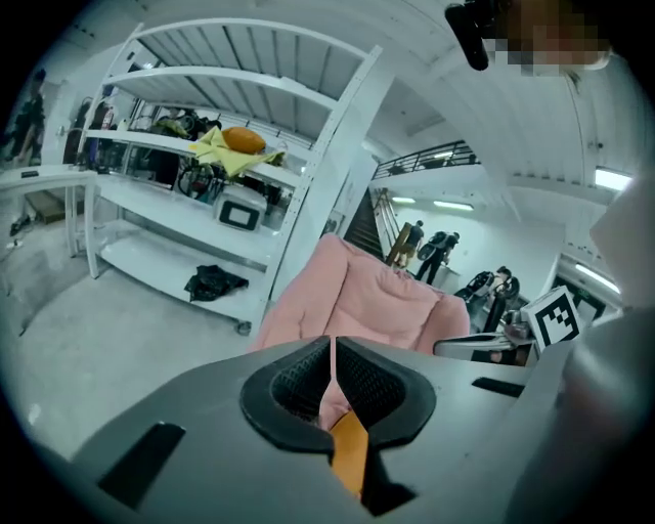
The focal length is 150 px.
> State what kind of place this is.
A large indoor workspace with white walls
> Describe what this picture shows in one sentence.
A wide-angle view past a dark gripper shows a pink padded chair, a white shelving unit holding various items, and several people in the background of a large white room.
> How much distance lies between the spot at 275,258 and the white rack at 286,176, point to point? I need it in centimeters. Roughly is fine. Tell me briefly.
~39 cm
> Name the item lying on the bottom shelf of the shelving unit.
A crumpled black bag or cloth
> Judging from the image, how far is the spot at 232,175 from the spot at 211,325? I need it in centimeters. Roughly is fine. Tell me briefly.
It's about 88 cm.
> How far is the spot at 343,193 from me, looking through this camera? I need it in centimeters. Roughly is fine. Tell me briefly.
Roughly 326 cm.
